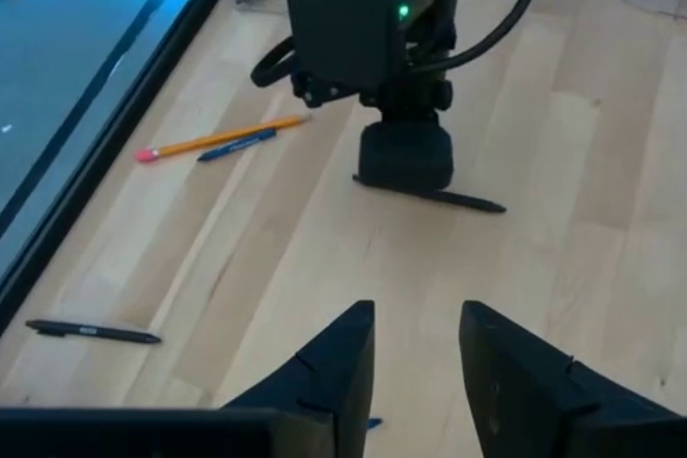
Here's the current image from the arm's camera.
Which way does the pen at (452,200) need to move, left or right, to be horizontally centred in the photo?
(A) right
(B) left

B

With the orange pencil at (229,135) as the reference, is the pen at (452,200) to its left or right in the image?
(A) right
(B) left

A

